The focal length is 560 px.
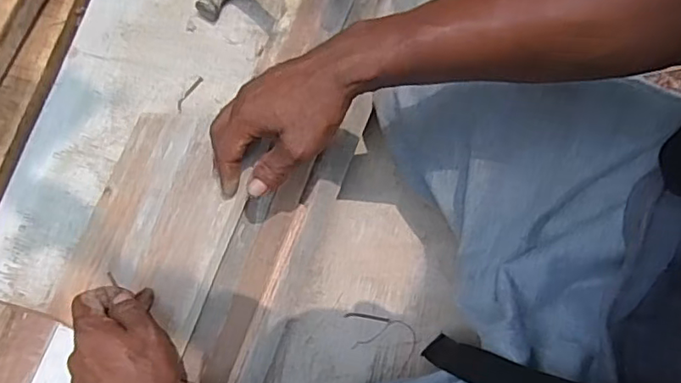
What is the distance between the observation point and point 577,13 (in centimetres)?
35.1

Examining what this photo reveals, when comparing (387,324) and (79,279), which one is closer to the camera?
(79,279)

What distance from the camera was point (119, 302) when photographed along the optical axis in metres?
0.428

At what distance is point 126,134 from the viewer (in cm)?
64.1

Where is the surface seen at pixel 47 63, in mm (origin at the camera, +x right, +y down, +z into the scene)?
(-360, -157, 670)

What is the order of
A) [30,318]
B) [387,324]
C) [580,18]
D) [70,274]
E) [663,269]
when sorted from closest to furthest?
[580,18], [663,269], [30,318], [70,274], [387,324]

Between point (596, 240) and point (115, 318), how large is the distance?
390 millimetres

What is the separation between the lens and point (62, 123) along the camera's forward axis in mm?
632

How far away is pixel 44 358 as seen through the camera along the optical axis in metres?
0.513

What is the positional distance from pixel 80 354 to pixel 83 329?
1.8cm

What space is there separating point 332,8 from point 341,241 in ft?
0.823

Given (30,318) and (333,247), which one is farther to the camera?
(333,247)

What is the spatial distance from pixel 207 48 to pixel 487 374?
1.566 ft

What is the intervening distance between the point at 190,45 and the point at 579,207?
1.524 ft

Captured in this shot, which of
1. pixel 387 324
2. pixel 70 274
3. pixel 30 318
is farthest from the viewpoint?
pixel 387 324

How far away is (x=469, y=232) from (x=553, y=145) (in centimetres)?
11.0

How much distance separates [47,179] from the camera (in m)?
0.612

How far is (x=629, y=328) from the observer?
0.437m

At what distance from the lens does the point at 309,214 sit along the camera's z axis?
568mm

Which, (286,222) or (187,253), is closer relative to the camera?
(187,253)

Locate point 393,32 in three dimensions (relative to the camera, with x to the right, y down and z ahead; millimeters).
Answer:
(35, -107, 388)

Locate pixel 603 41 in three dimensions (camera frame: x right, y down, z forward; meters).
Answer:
(0.156, -0.090, 0.354)

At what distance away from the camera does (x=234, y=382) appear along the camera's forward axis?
1.702 feet
